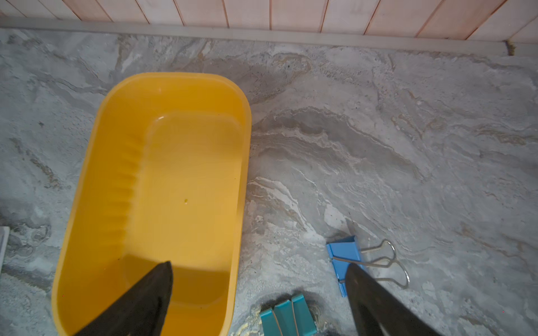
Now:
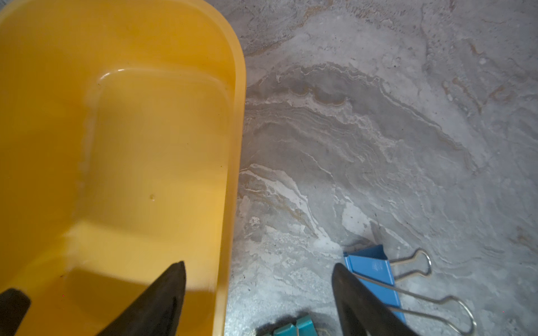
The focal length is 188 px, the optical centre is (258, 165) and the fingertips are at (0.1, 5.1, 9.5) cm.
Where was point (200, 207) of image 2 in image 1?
[219, 208]
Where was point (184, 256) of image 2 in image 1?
[206, 245]
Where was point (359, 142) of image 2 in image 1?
[334, 160]
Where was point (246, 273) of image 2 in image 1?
[253, 259]
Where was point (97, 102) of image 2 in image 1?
[152, 136]
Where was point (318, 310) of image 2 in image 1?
[309, 289]
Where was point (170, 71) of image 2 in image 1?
[201, 115]
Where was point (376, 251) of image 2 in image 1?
[350, 239]
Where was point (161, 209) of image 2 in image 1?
[191, 209]
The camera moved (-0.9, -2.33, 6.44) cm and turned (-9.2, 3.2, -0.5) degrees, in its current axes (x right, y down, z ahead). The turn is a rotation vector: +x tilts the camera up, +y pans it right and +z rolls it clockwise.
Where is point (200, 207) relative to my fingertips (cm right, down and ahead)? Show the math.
Same point in image 1: (219, 208)
Lens distortion: small
Corrected for the turn = (219, 208) rotated by (9.2, -3.2, 0.5) degrees = (209, 177)
Parallax in y = 177 - 207 = -30 px
Pixels from centre = 177 - 165 = 12 px
Depth = (focal length * move down - pixels from centre * move ahead) / parallax = (188 * (-2.33) - 12 * 6.44) / (-30) = (-438.04 - 77.28) / (-30) = -515.32 / (-30) = 17.2 cm
Right of the camera: about -5.2 cm
Down from the camera: about 3.5 cm
From the fingertips = (right, down, depth) - fingertips = (-5.2, 3.5, 17.2) - (0.1, 5.1, 9.5) = (-5.3, -1.6, 7.7) cm
If I closed now, would that point be between the fingertips? no
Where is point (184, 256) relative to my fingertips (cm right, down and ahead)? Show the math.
Same point in image 1: (206, 245)
Lens distortion: small
Corrected for the turn = (206, 245) rotated by (9.2, -3.2, 0.5) degrees = (197, 212)
Parallax in y = 212 - 256 = -44 px
Pixels from centre = 212 - 165 = 47 px
Depth = (focal length * move down - pixels from centre * move ahead) / parallax = (188 * (-2.33) - 47 * 6.44) / (-44) = (-438.04 - 302.68) / (-44) = -740.72 / (-44) = 16.8 cm
Right of the camera: about -6.6 cm
Down from the camera: about 7.6 cm
From the fingertips = (right, down, depth) - fingertips = (-6.6, 7.6, 16.8) - (0.1, 5.1, 9.5) = (-6.7, 2.5, 7.3) cm
If I closed now, would that point be between the fingertips? no
